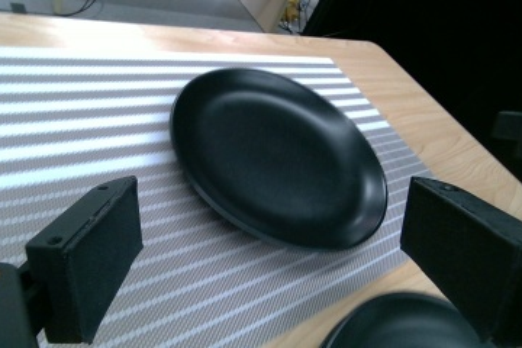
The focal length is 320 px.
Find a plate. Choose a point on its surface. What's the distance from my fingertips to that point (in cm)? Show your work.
Where the fingertips would meet: at (270, 195), depth ≈ 11.4 cm
Plate: at (276, 157), depth ≈ 30.0 cm
Forward = object depth - fingertip depth = 30.0 - 11.4 = 18.6 cm
Right of the fingertips ≈ 2.1 cm
Down from the fingertips ≈ -2.4 cm
Distance = √(forward² + right² + down²) = √(18.6² + 2.1² + (-2.4)²) = 18.9 cm
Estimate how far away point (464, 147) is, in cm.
47.3
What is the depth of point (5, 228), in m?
0.186
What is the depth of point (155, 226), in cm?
22.1
